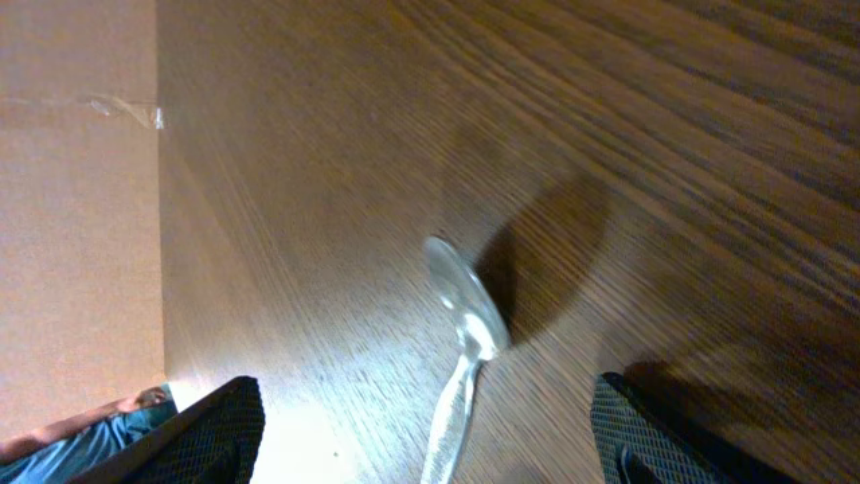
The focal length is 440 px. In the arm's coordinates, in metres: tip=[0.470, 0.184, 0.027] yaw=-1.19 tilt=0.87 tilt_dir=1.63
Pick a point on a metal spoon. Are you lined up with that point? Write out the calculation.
Metal spoon: at (481, 331)
Spot straight below the gripper: (519, 353)
Error right in the picture: about -0.011 m
Error up in the picture: about 0.003 m
Picture right, in the arm's axes = (cos(yaw), sin(yaw)) = (cos(-1.19), sin(-1.19)) = (0.372, -0.928)
Picture up, in the arm's axes = (-sin(yaw), cos(yaw)) = (0.928, 0.372)
Move = error right * picture right + error up * picture up = -0.011 * (0.372, -0.928) + 0.003 * (0.928, 0.372) = (-0.001, 0.011) m
New position = tip + move = (0.470, 0.184) + (-0.001, 0.011) = (0.469, 0.195) m
Length of the move = sqrt((-0.001)^2 + 0.011^2) = 0.011 m
Lined up (within 0.02 m)? 0.011 < 0.02, so yes
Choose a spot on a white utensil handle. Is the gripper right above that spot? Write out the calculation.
White utensil handle: at (452, 416)
Spot straight below the gripper: (519, 353)
Error right in the picture: about -0.024 m
Error up in the picture: about -0.031 m
Picture right, in the arm's axes = (cos(yaw), sin(yaw)) = (cos(-1.19), sin(-1.19)) = (0.372, -0.928)
Picture up, in the arm's axes = (-sin(yaw), cos(yaw)) = (0.928, 0.372)
Move = error right * picture right + error up * picture up = -0.024 * (0.372, -0.928) + (-0.031) * (0.928, 0.372) = (-0.038, 0.011) m
New position = tip + move = (0.470, 0.184) + (-0.038, 0.011) = (0.432, 0.195) m
Length of the move = sqrt((-0.038)^2 + 0.011^2) = 0.040 m
Lined up (within 0.02 m)? 0.040 >= 0.02, so no
